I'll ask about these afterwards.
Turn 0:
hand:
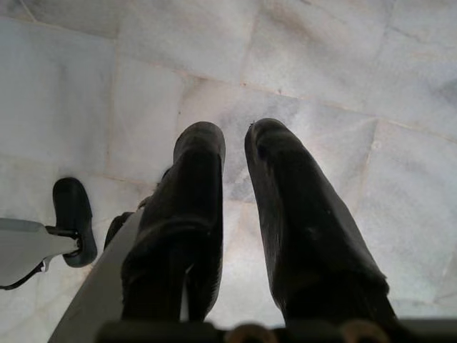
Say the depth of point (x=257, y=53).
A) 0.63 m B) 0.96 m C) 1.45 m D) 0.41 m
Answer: A)
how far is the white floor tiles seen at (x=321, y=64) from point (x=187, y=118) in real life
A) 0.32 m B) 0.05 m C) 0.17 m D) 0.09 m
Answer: A)
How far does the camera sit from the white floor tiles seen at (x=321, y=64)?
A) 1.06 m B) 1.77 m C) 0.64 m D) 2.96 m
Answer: C)
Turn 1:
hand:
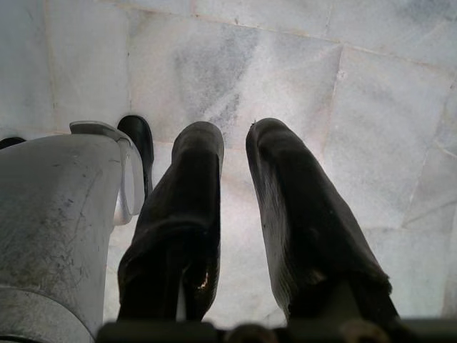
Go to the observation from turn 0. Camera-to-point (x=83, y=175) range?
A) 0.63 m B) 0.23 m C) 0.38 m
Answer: A)
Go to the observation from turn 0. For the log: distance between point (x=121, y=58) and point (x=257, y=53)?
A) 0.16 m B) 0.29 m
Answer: B)
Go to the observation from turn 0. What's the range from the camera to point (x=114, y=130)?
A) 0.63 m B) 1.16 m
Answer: A)
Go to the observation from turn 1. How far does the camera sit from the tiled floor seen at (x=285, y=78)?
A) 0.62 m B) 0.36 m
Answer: A)
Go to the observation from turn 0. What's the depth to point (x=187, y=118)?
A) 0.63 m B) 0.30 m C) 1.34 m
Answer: A)
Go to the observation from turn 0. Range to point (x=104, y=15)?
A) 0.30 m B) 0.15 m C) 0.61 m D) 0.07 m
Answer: C)
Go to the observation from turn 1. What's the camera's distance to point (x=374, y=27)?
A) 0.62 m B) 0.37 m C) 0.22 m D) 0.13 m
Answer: A)
